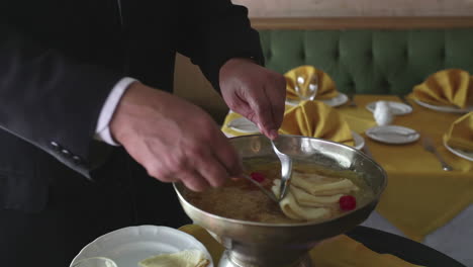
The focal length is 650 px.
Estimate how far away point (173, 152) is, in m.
0.865
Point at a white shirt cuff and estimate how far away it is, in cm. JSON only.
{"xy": [110, 110], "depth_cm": 89.4}
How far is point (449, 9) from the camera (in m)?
2.818
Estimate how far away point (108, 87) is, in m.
0.900
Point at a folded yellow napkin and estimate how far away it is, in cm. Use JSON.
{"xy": [316, 122], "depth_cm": 164.7}
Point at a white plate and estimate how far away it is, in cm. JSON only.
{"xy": [326, 101], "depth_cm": 205.8}
